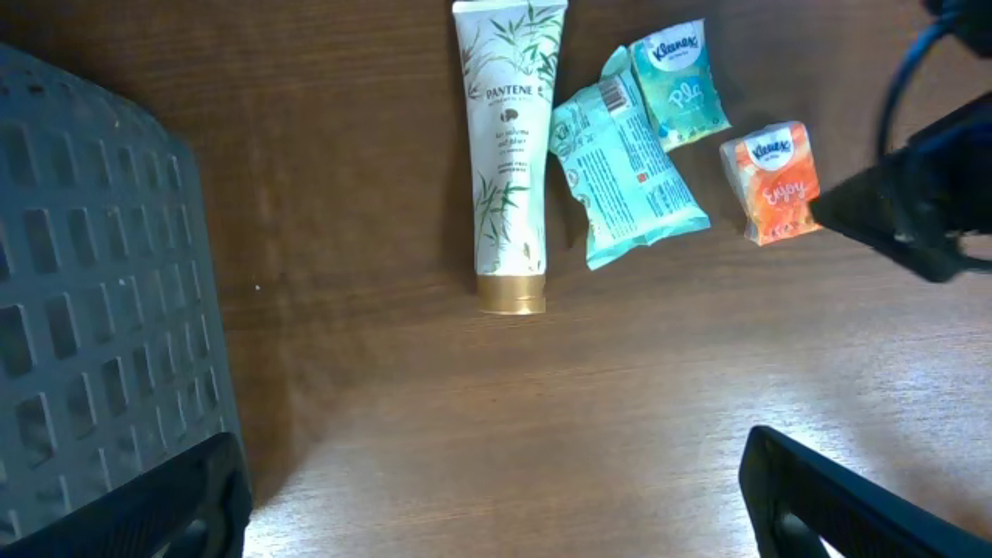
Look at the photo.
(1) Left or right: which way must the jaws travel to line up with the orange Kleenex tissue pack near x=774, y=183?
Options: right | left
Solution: right
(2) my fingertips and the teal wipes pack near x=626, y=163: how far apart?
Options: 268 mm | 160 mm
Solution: 268 mm
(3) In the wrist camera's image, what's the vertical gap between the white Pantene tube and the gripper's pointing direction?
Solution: Up by 4 mm
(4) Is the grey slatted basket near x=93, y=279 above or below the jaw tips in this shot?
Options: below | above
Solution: above
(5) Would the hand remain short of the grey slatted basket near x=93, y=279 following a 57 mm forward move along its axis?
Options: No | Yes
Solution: Yes
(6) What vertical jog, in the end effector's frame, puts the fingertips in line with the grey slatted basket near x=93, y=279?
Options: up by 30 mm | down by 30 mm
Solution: down by 30 mm
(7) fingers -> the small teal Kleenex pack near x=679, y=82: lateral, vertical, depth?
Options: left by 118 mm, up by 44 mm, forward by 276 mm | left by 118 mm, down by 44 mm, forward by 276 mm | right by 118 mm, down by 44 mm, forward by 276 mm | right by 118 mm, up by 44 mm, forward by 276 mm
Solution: right by 118 mm, up by 44 mm, forward by 276 mm
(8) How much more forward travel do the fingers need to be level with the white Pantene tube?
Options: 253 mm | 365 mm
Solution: 253 mm
